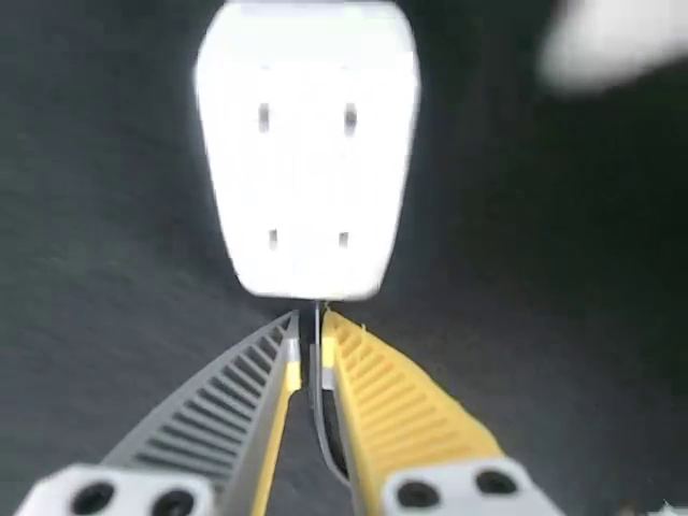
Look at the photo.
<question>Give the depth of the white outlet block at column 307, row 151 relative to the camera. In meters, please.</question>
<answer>Approx. 0.074 meters.</answer>
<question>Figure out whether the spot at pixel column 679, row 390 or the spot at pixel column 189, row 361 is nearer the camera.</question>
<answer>The spot at pixel column 189, row 361.</answer>
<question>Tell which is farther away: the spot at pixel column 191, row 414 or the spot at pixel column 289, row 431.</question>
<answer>The spot at pixel column 289, row 431.</answer>
